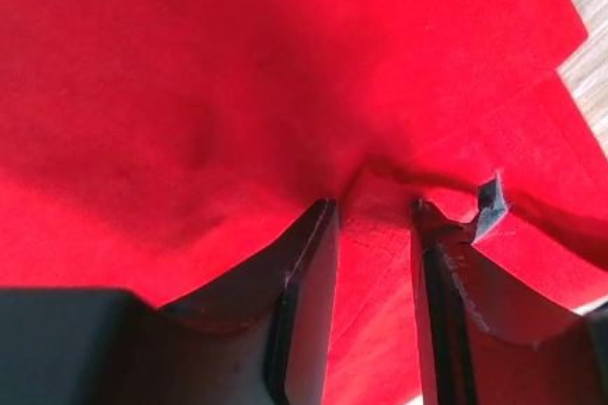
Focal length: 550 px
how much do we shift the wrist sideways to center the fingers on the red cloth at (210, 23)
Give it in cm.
left: 3.3 cm

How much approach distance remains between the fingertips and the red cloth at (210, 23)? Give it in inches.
0.4 in

